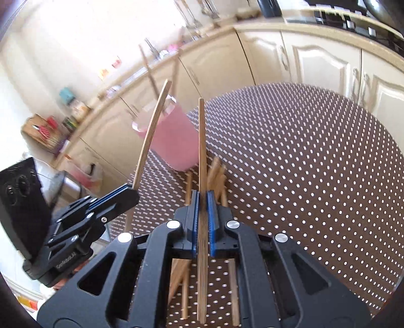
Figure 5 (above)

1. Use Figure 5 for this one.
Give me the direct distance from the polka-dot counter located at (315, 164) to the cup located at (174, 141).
21.5 centimetres
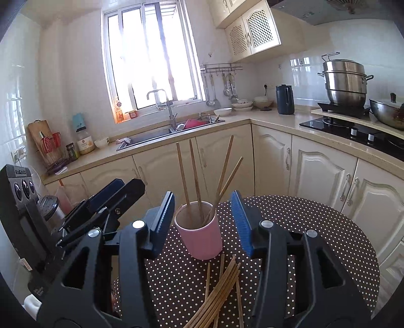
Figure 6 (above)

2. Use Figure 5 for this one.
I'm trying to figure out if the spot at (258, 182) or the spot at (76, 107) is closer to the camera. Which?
The spot at (258, 182)
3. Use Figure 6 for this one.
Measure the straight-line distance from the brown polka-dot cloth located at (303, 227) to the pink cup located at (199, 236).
25.8 centimetres
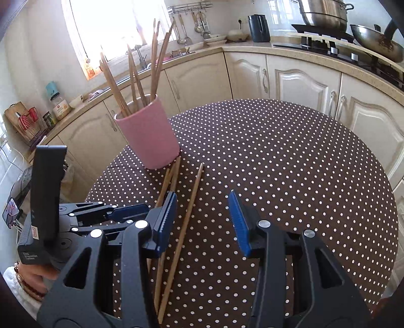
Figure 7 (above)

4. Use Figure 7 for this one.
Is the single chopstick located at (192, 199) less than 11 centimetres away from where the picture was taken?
No
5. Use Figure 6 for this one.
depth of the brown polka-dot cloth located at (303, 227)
29.2 centimetres
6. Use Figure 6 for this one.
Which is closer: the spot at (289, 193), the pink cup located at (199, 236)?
The pink cup located at (199, 236)
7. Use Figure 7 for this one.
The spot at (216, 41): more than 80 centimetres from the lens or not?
Yes
